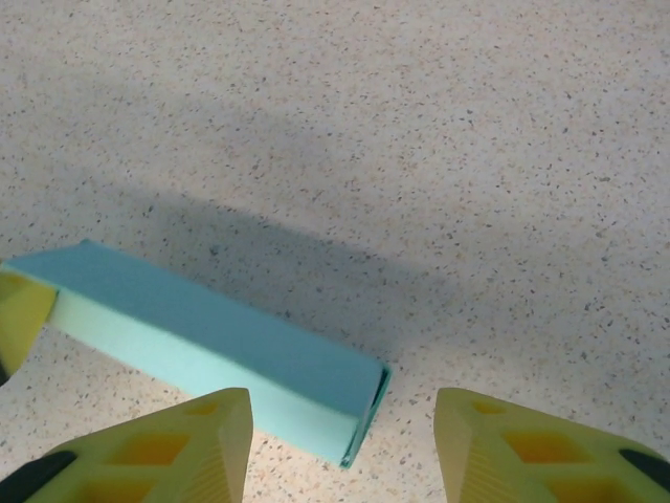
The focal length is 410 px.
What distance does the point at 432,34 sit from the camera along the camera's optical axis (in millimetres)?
346

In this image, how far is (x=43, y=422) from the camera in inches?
10.40

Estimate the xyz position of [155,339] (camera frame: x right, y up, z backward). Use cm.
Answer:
(-7.1, -3.3, -16.0)

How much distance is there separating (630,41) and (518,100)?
109 millimetres

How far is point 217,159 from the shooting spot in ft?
1.052

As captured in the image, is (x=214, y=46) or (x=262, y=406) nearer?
(x=262, y=406)

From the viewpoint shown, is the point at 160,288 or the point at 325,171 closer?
the point at 160,288

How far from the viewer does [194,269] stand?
0.957 ft

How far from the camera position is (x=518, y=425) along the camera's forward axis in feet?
0.234

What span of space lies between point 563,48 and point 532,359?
254 mm

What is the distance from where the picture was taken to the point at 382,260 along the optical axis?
28.4 centimetres

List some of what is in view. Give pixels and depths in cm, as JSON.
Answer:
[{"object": "paper box", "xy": [209, 341], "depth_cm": 16.1}]

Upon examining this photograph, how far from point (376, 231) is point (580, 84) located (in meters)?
0.203

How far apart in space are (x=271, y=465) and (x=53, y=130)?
321mm

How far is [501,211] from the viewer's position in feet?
0.948

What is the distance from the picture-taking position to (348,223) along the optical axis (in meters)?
0.295

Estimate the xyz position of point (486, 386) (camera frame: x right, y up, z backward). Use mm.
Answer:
(93, -81, -252)
